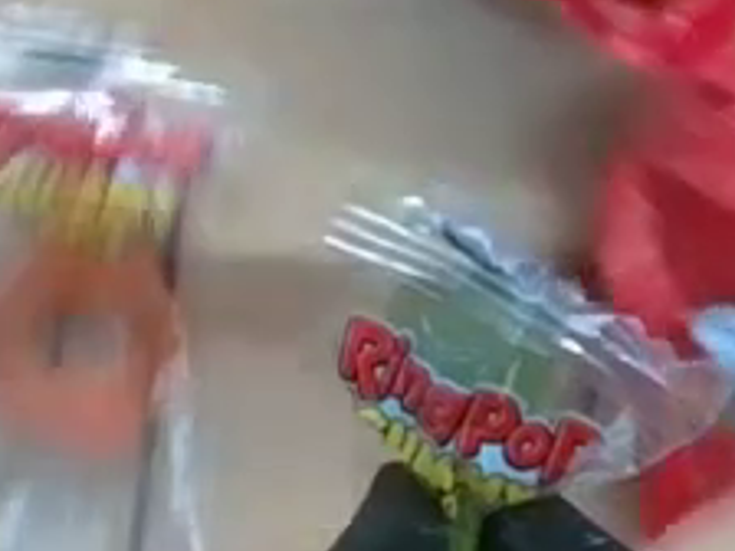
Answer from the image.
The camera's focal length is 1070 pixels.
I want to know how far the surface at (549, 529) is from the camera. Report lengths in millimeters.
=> about 87 mm
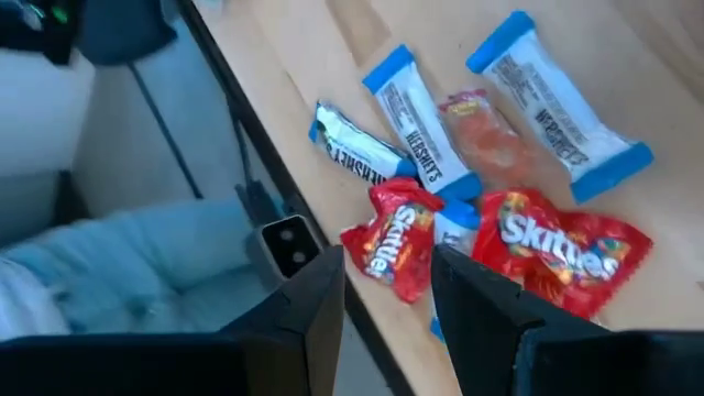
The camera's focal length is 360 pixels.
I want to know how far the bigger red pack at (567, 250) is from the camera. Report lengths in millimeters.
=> about 167 mm
